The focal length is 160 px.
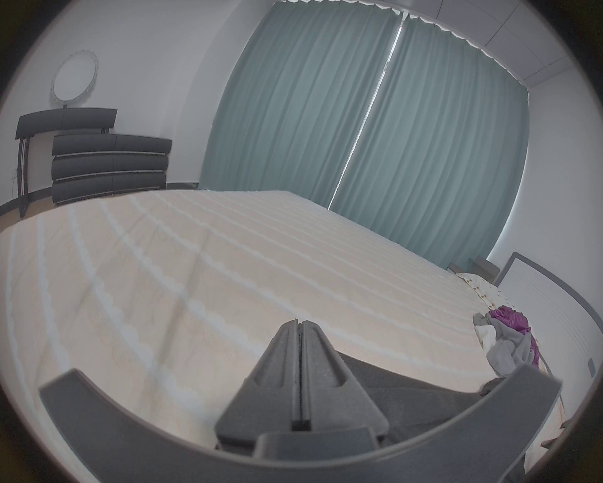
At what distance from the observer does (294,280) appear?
274 millimetres

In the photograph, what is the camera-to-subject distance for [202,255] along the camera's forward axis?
0.236 metres

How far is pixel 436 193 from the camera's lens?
1103 mm

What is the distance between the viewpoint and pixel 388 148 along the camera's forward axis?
1.137 metres

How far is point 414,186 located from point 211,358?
157.0cm

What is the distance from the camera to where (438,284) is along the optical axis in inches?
22.71

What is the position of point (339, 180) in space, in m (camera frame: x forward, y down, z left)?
(1.348, -0.530, -0.336)

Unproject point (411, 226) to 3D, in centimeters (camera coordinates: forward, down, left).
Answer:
(125.2, -13.1, -96.8)

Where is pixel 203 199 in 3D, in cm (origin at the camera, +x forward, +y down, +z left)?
(44.5, -12.8, 30.0)

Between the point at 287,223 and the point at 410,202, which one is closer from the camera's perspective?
the point at 287,223

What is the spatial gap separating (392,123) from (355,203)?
2.518 feet

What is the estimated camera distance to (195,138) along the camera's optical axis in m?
1.451

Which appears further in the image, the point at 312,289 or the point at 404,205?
the point at 404,205

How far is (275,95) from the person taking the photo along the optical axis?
49.91 inches

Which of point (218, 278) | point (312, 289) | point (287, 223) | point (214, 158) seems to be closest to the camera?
point (218, 278)

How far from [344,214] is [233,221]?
119.1 centimetres

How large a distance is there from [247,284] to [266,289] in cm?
2.7

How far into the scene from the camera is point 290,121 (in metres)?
1.315

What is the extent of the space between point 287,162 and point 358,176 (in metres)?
0.662

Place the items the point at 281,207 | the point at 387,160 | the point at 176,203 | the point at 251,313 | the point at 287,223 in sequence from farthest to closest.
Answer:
the point at 387,160 > the point at 281,207 > the point at 287,223 > the point at 176,203 > the point at 251,313

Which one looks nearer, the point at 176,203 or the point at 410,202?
the point at 176,203

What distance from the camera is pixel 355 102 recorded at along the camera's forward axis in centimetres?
109.4

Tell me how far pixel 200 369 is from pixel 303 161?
1.548 meters
